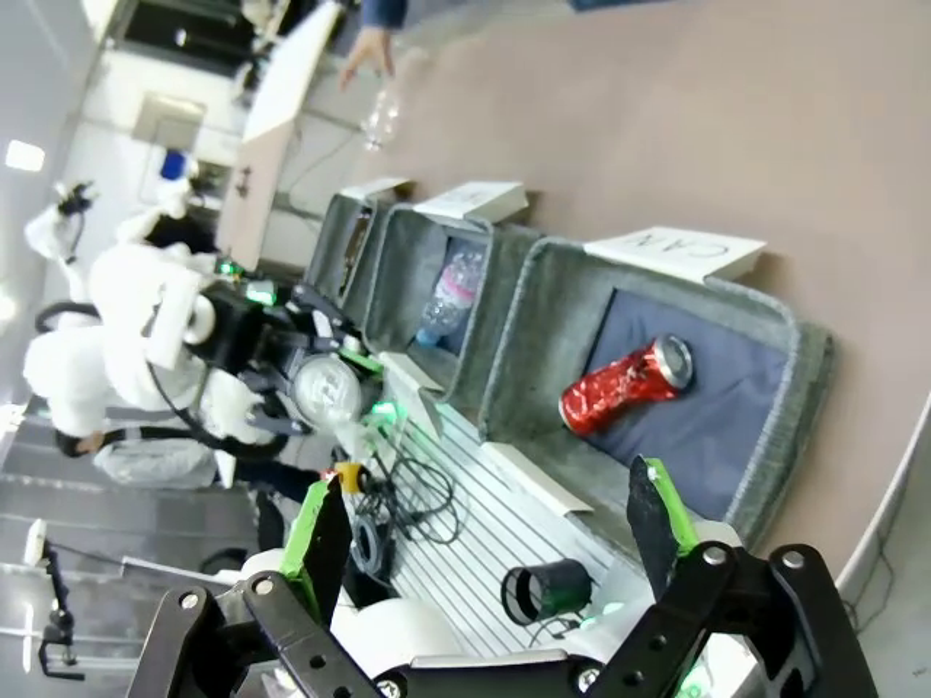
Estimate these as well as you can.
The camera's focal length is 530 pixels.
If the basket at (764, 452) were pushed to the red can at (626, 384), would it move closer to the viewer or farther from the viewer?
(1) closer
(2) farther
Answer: (2) farther
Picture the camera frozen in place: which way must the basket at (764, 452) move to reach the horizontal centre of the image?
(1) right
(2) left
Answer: (2) left
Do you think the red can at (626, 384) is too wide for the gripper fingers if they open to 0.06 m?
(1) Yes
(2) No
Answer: (2) No
